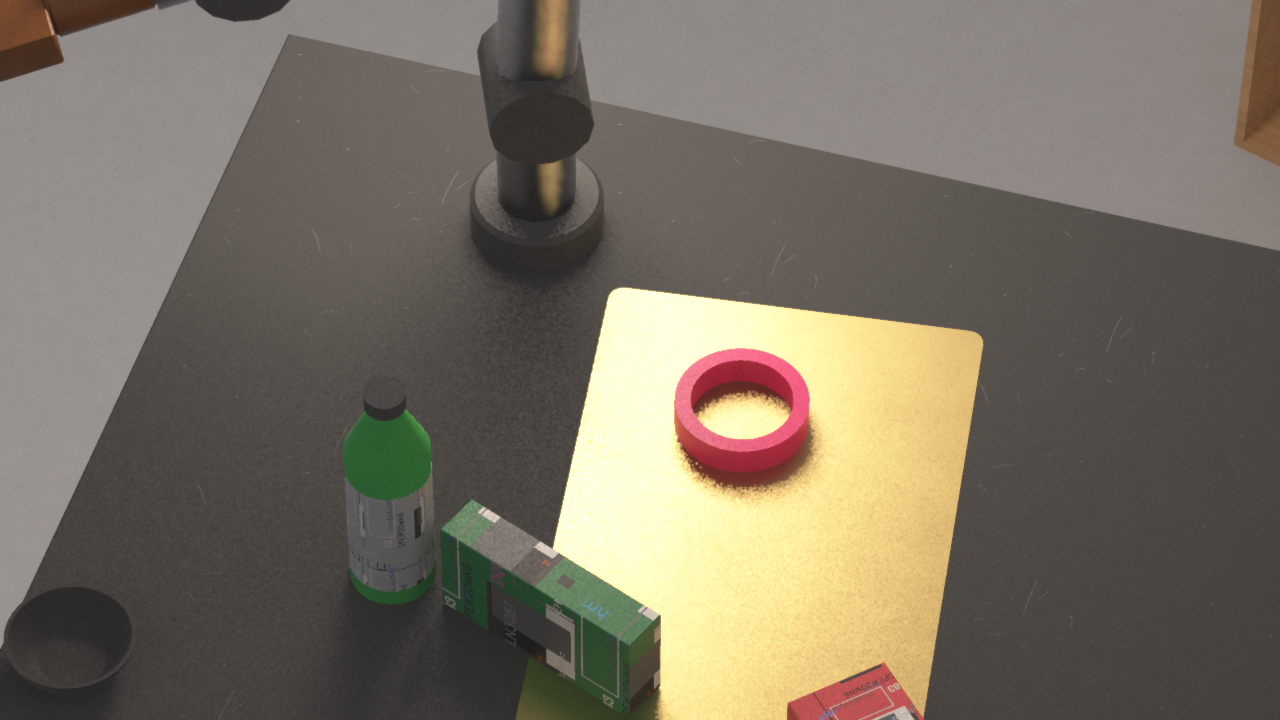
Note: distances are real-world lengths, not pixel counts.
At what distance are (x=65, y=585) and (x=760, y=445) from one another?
515 millimetres

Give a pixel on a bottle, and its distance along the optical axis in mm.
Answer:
[389,498], 3848 mm

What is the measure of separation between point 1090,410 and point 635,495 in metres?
0.346

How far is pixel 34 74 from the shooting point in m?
5.583

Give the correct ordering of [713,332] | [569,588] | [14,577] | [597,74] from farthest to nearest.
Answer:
[597,74] → [14,577] → [713,332] → [569,588]

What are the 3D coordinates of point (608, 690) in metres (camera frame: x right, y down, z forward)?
(-0.022, 0.233, 3.866)

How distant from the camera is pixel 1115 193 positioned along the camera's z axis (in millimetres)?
5483

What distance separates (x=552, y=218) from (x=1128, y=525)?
499 millimetres

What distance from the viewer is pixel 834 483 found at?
4.013 meters

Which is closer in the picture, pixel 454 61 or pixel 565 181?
pixel 565 181

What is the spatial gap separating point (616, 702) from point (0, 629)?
137.7cm

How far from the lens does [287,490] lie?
4.007 meters

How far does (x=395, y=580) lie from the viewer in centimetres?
391.8

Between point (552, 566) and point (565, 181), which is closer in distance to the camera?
point (552, 566)

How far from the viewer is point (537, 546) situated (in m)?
3.866

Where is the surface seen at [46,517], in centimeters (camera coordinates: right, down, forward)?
(-56.2, 14.9, 520.6)

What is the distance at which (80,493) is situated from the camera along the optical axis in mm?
4004

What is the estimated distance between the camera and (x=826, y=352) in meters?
4.095
